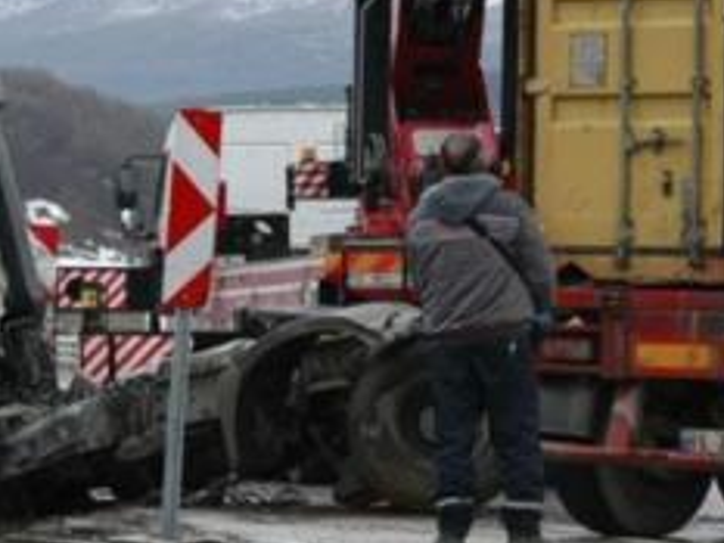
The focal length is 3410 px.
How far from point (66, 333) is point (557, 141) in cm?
1413

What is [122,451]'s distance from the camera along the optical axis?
17.5 m

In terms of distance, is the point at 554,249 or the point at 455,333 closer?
the point at 455,333

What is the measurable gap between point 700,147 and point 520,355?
2.94m

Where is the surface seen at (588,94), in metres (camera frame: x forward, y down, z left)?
(16.41, -0.84, -1.07)

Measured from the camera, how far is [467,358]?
1357 centimetres

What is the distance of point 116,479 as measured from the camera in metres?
18.0

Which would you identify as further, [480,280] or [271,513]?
[271,513]

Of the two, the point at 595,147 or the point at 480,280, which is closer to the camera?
the point at 480,280

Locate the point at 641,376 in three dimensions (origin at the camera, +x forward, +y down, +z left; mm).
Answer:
(15916, 489, -1285)

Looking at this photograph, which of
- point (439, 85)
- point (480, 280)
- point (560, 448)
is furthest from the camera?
point (439, 85)

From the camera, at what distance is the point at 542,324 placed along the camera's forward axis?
13587 millimetres

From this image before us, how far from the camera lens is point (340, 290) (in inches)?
742

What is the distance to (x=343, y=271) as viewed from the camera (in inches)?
728

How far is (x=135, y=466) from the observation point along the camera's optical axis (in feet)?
58.8

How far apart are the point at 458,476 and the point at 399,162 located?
5636 mm

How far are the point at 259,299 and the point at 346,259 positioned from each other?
16.5 ft

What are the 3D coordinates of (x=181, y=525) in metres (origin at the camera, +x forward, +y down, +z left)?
(15.56, 1.16, 0.82)

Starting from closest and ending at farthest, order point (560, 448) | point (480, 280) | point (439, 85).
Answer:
point (480, 280) < point (560, 448) < point (439, 85)

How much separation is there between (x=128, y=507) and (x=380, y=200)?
2.47m

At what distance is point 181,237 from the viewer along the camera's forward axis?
14733 mm

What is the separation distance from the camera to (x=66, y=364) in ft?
97.3

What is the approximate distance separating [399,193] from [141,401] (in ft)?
7.57
